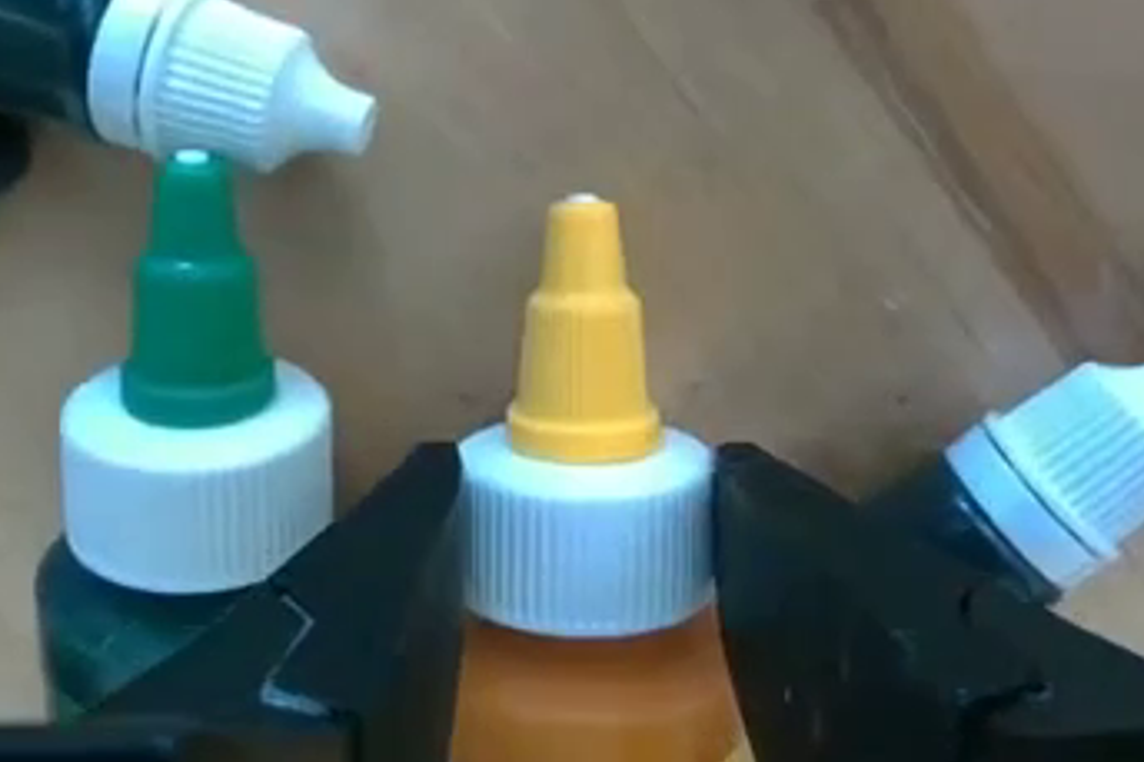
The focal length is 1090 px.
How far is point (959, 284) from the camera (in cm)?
10.8
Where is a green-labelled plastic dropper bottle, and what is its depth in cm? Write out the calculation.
Position in the image: (197, 427)
Opposite edges: (60, 424), (329, 463)
Size in the image = sqrt((329 - 60)^2 + (463 - 424)^2) = 272 px
Actual size: about 2.5 cm
Depth = focal length * actual size / size in the image = 1090 * 2.5 / 272 = 10.0 cm
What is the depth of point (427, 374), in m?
0.12
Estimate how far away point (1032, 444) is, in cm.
10.1
